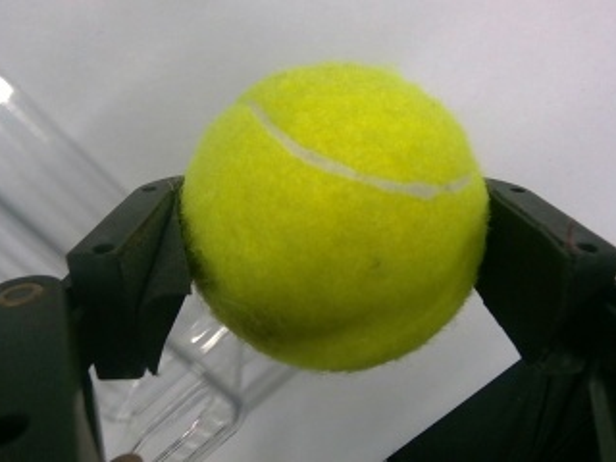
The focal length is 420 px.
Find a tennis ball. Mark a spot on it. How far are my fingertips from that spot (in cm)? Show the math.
Where the fingertips would meet: at (347, 255), depth ≈ 11.2 cm
Tennis ball: at (333, 206), depth ≈ 7.5 cm
Ahead = object depth - fingertip depth = 7.5 - 11.2 = -3.7 cm
Right of the fingertips ≈ -0.6 cm
Down from the fingertips ≈ -1.1 cm
Distance = √(ahead² + right² + down²) = √((-3.7)² + (-0.6)² + (-1.1)²) = 3.9 cm
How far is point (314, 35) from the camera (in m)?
0.18
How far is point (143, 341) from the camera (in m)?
0.08
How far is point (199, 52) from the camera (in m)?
0.17
